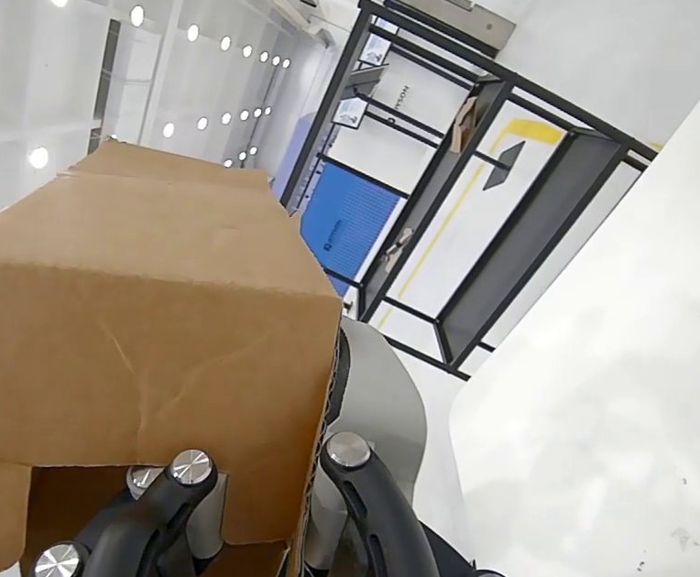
Estimate depth: the surface at (164, 245). Report lengths in m. A rough figure will do. Answer in a sentence.
Answer:
From the viewpoint of this photo, the surface at (164, 245) is 0.1m away.
Any idea how far the surface at (622, 150) is from the surface at (68, 571)? Report lengths in m. A rough figure will do. Answer in a sentence.
Answer:
The surface at (622, 150) and the surface at (68, 571) are 1.5m apart.
Tell me which of the surface at (622, 150) and the surface at (272, 250) is more distant from the lens. Answer in a sentence.
Answer:
Of the surface at (622, 150) and the surface at (272, 250), the more remote from the camera is the surface at (622, 150).
The surface at (486, 106) is how far from the camera? Report lengths in m. A rough figure will do. Answer in a sentence.
Answer:
From where the picture was taken, the surface at (486, 106) is about 1.2m away.
Compute the depth difference, the surface at (285, 48) minus the surface at (68, 571). Report lengths in m. A rough figure will do. Answer in a sentence.
Answer:
The difference in camera distance, the surface at (285, 48) minus the surface at (68, 571), is 6.2m.
In this image, is the surface at (65, 158) over 3m away from the camera? (Y/N)
Answer:
Y
distance the surface at (486, 106) and the surface at (285, 48)
Report lengths in m. A rough figure will do. Answer in a sentence.
Answer:
The estimated distance from the surface at (285, 48) to the surface at (486, 106) is 5.8m.
